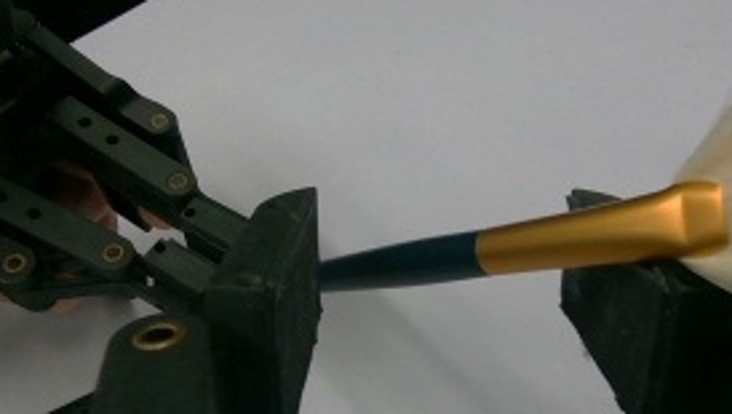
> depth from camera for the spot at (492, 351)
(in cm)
Close to 19.5cm.
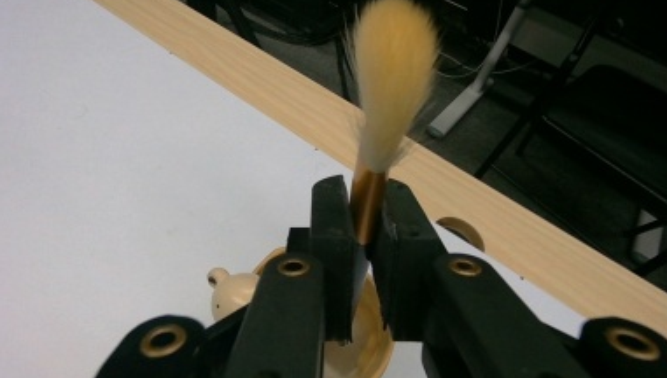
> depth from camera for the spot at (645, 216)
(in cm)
Close to 131.6cm.
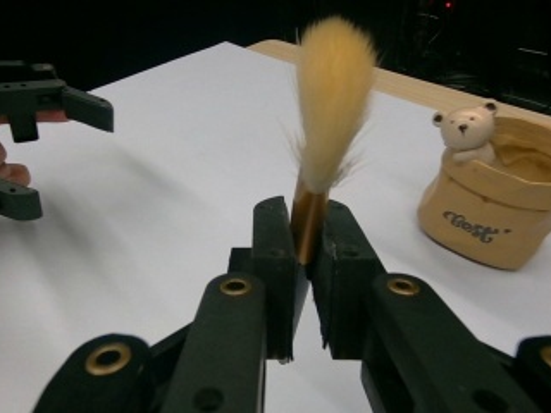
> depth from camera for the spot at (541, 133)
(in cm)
Close to 24.4cm.
